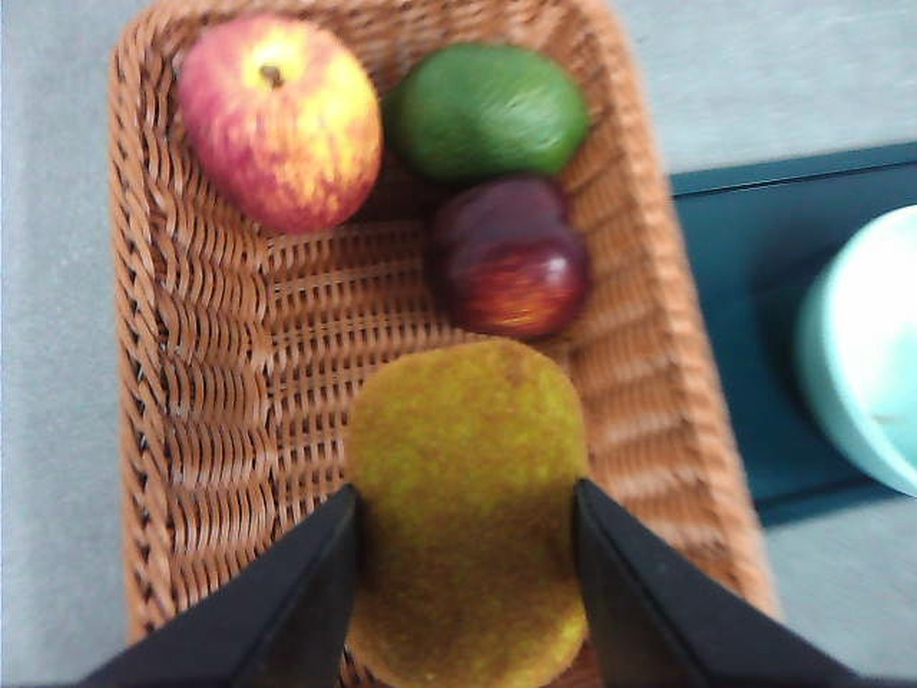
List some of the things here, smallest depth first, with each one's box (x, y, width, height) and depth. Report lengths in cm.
1. red yellow apple: [178, 14, 205, 220]; 22.2 cm
2. red yellow apple: [427, 175, 163, 165]; 23.1 cm
3. brown wicker basket: [110, 0, 665, 638]; 25.8 cm
4. light green bowl: [795, 206, 122, 290]; 29.8 cm
5. dark teal tray: [672, 142, 245, 381]; 31.4 cm

